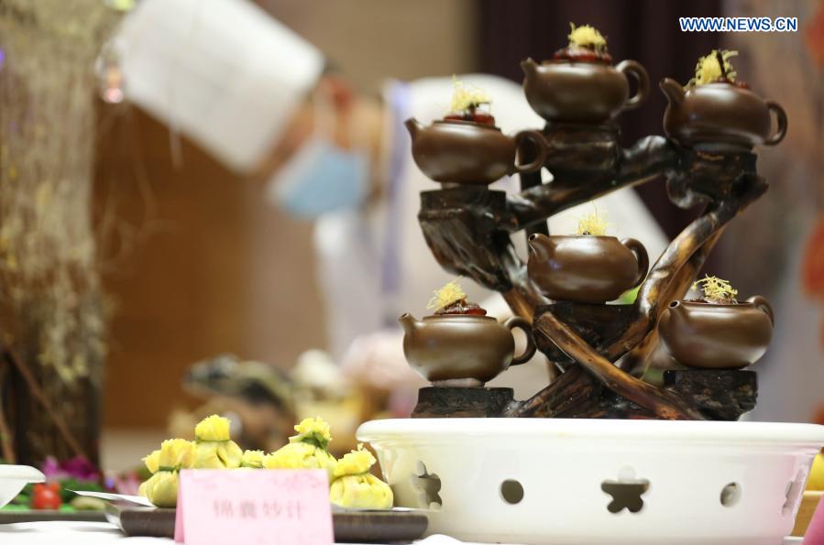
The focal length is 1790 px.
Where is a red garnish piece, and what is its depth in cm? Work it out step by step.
Position in the image: (582, 55)
Endpoints: (554, 54), (611, 58)
Apparent span = √((611 - 554)² + (58 - 54)²) = 57 px
Real span ≈ 4.5 cm
Depth = focal length · real span / apparent span = 1790 · 4.5 / 57 = 141.3 cm
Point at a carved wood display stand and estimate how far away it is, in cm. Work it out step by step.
Position in the image: (595, 326)
Endpoints: (534, 414), (655, 136)
Apparent span = √((655 - 534)² + (414 - 136)²) = 303 px
Real span ≈ 23.3 cm
Depth = focal length · real span / apparent span = 1790 · 23.3 / 303 = 137.6 cm
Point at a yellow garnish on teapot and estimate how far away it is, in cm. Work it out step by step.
Position in the image: (716, 290)
Endpoints: (694, 282), (737, 300)
Apparent span = √((737 - 694)² + (300 - 282)²) = 47 px
Real span ≈ 3.4 cm
Depth = focal length · real span / apparent span = 1790 · 3.4 / 47 = 129.5 cm
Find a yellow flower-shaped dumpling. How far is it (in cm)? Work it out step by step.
Position in the image: (301, 458)
Endpoints: (265, 456), (335, 461)
Apparent span = √((335 - 265)² + (461 - 456)²) = 70 px
Real span ≈ 5.0 cm
Depth = focal length · real span / apparent span = 1790 · 5.0 / 70 = 127.9 cm
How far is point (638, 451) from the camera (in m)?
1.21
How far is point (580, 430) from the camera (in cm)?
119.8
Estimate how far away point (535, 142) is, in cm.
137.2
